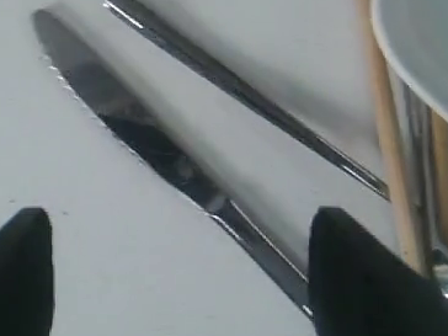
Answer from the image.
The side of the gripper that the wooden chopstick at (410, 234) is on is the right.
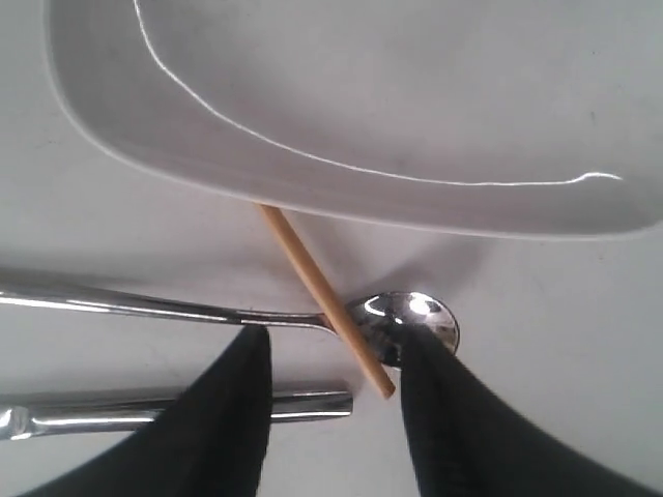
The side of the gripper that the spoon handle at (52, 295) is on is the left.
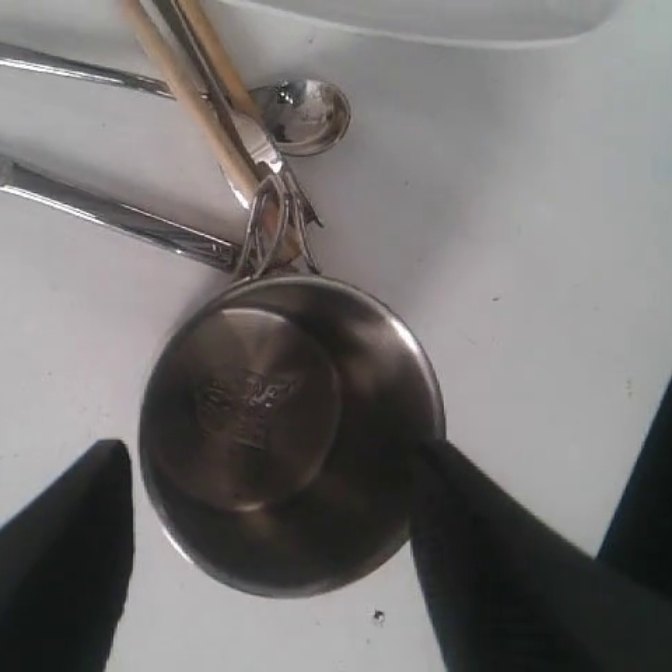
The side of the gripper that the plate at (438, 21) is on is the right.
